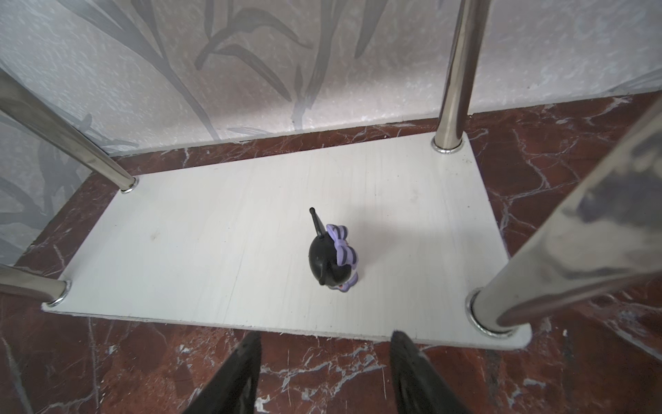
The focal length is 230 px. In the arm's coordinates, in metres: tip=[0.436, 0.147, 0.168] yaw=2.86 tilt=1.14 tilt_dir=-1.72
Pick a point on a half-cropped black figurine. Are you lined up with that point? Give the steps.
Half-cropped black figurine: pixel (332, 256)
Where the gripper would land, going straight down: (371, 374)
Error right in the image ≈ -0.005 m
Error up in the image ≈ 0.055 m
Image right, in the arm's axes = (cos(yaw), sin(yaw)) = (cos(2.86), sin(2.86)) = (-0.961, 0.278)
Image up, in the arm's axes = (-sin(yaw), cos(yaw)) = (-0.278, -0.961)
Move = error right · image right + error up · image up = -0.005 · (-0.961, 0.278) + 0.055 · (-0.278, -0.961) = (-0.010, -0.054) m
New position = tip + move = (0.436, 0.147) + (-0.010, -0.054) = (0.426, 0.093) m
Distance to move = √((-0.010)² + (-0.054)²) = 0.055 m
Lined up (within 0.02 m)? 0.055 ≥ 0.02, so no
